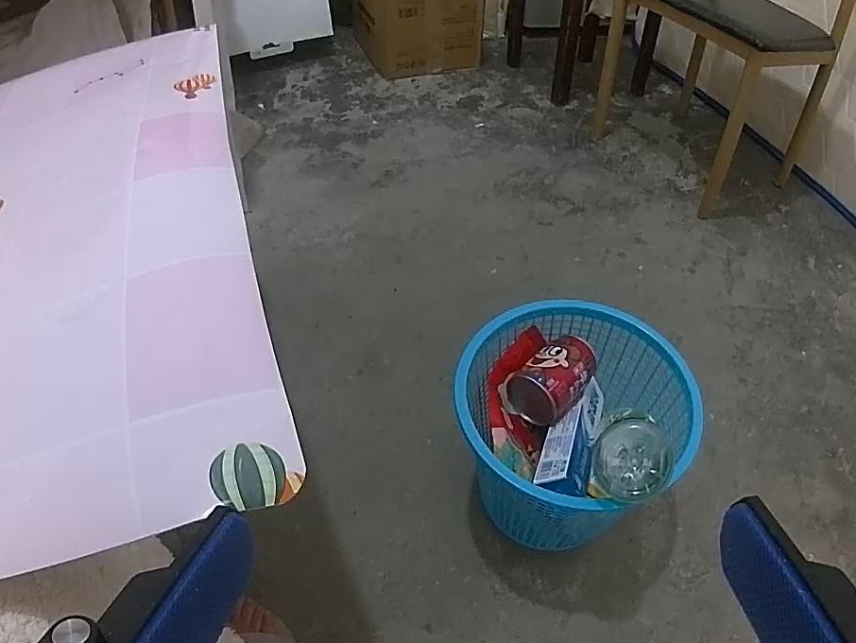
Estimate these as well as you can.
Prompt: Is the red drink can at [543, 392] narrower than 0.04 m or not? Return a boolean.
Response: False

Prompt: To move the red drink can at [543, 392] onto the spot where the blue basket at [642, 375] is, which way and how far in camera left/right, up/down and forward/back?
Response: Right 0.120 m, up 0.015 m, forward 0.048 m

